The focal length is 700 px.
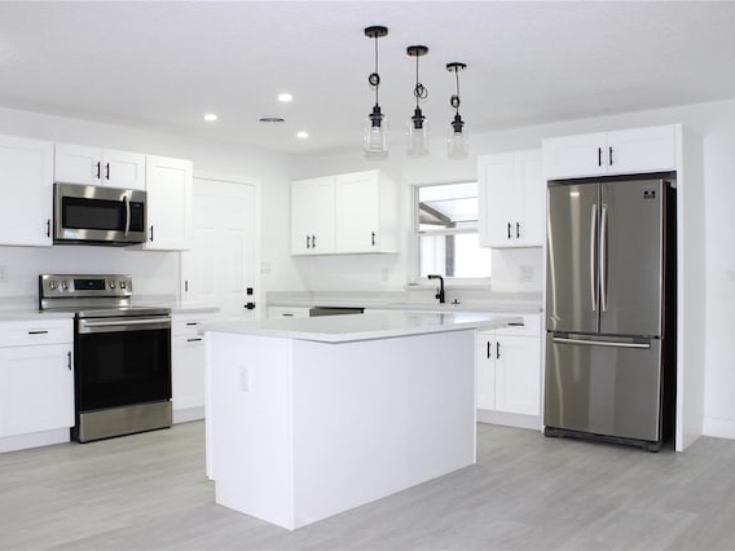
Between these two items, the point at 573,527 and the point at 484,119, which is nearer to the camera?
the point at 573,527

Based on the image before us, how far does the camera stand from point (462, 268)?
6.27m

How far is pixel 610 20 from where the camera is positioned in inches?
132

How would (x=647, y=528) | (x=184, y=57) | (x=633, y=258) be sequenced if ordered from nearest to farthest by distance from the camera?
(x=647, y=528)
(x=184, y=57)
(x=633, y=258)

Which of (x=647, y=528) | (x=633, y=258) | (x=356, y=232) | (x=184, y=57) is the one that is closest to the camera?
(x=647, y=528)

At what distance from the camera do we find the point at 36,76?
4247 mm

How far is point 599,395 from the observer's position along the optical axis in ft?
15.6

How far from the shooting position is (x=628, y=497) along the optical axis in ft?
11.7

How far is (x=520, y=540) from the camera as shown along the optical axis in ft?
9.75

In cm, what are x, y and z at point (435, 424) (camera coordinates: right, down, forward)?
(38, 84, 392)

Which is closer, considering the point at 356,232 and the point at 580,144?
the point at 580,144

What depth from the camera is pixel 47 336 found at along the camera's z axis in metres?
4.63

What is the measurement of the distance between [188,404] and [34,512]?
84.4 inches

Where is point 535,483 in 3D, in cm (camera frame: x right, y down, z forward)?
(91, 113, 381)

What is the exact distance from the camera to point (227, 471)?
342 cm

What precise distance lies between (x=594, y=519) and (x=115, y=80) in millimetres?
3689

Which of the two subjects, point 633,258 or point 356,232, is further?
point 356,232

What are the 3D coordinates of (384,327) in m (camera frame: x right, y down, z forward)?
(0.08, 0.24, 3.16)

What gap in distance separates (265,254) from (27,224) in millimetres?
2479

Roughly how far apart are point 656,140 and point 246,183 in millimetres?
3663

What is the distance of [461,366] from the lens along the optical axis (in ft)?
13.6

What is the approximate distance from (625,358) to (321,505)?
245cm

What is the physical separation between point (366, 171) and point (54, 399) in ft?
11.0
